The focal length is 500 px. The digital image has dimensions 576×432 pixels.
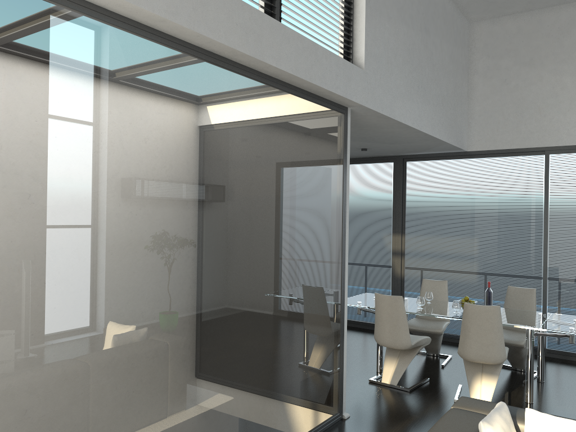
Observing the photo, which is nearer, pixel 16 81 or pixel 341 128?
pixel 16 81

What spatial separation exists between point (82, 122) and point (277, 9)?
1.73 metres

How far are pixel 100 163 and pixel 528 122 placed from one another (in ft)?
19.5

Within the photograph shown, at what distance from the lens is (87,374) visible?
2.28m

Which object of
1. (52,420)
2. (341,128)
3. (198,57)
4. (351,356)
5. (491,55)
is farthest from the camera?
(491,55)

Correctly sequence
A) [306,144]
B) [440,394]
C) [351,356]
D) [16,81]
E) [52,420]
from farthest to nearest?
[351,356], [440,394], [306,144], [52,420], [16,81]

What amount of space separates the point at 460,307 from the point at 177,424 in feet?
11.7

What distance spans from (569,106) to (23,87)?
6360mm

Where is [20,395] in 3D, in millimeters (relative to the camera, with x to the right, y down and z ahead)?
(-1087, 728, 2027)

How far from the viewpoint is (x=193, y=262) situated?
2.83 meters

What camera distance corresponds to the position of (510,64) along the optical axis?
263 inches

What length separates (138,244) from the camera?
2503 mm

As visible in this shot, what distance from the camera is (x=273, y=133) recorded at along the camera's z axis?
344 centimetres

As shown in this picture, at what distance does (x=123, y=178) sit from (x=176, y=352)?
3.28ft

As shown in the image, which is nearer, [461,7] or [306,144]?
[306,144]

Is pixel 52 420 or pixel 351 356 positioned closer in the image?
pixel 52 420

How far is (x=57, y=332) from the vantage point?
215 cm

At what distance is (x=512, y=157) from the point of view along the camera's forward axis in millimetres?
6694

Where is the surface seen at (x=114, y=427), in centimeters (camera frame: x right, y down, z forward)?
(-83, 102, 240)

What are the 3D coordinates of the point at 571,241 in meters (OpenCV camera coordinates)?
(3.57, 0.32, 6.27)

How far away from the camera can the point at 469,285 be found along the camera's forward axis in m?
6.99

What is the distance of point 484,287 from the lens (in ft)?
22.5

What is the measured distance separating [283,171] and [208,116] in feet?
2.65
